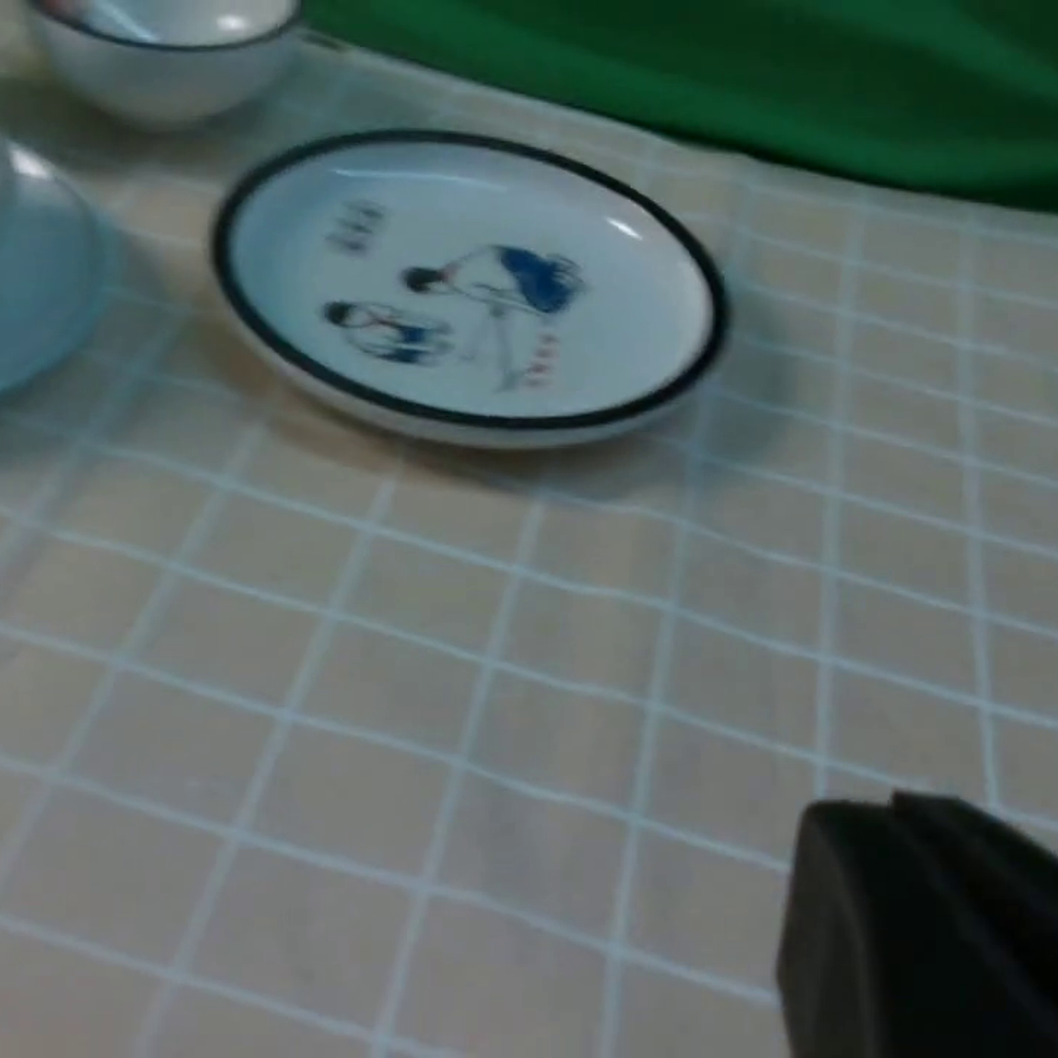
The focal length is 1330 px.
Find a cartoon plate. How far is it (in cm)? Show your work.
Position in the image: (472, 291)
Edge pixels: (212, 239), (720, 341)
Span in pixels = sqrt((720 - 212)**2 + (341 - 239)**2) = 518 px
Actual span ~ 18.3 cm
Depth = focal length * actual span / span in pixels = 1330 * 18.3 / 518 = 47.0 cm
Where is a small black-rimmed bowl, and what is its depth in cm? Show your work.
Position in the image: (166, 60)
Edge pixels: (50, 64), (288, 64)
Span in pixels = 288 - 50 = 238 px
Actual span ~ 9.1 cm
Depth = focal length * actual span / span in pixels = 1330 * 9.1 / 238 = 50.9 cm
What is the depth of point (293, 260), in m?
0.494
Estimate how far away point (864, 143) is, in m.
0.606
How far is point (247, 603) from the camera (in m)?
0.382
